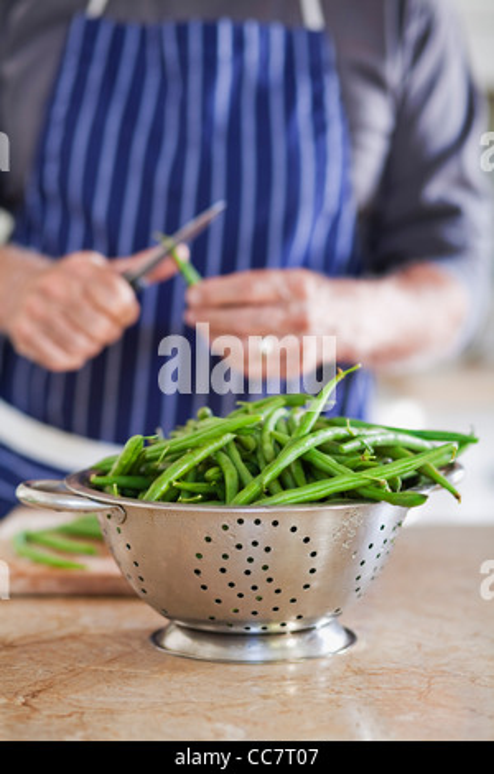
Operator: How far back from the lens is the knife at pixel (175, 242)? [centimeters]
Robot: 124.4 cm
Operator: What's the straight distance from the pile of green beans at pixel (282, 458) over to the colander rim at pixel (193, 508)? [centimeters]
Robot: 6.1 cm
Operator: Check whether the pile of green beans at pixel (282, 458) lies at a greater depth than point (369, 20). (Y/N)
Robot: N
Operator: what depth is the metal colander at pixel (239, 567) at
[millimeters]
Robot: 940 mm
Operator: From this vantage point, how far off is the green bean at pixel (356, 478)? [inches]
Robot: 37.1 in
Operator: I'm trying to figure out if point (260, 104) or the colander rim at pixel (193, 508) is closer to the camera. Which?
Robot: The colander rim at pixel (193, 508)
